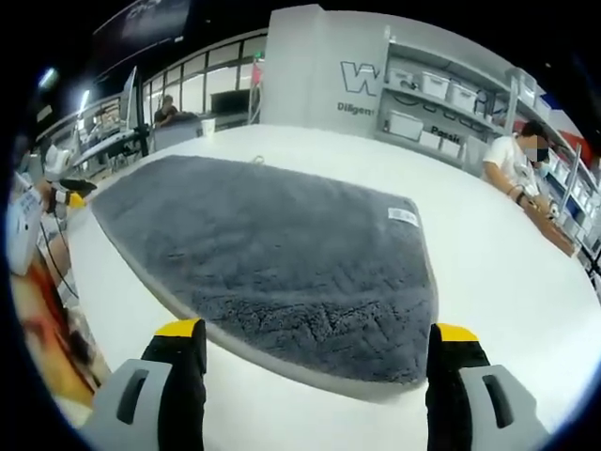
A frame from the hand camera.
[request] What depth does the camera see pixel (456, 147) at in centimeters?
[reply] 170.6
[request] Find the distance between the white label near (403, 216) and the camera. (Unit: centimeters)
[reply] 28.4
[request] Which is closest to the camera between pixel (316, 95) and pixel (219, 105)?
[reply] pixel (316, 95)
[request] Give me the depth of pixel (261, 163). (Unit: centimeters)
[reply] 43.5
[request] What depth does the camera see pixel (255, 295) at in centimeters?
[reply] 15.1
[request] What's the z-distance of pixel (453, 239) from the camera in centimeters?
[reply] 26.0
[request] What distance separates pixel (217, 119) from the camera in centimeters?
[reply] 211.4
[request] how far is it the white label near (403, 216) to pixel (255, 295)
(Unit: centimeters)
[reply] 24.2
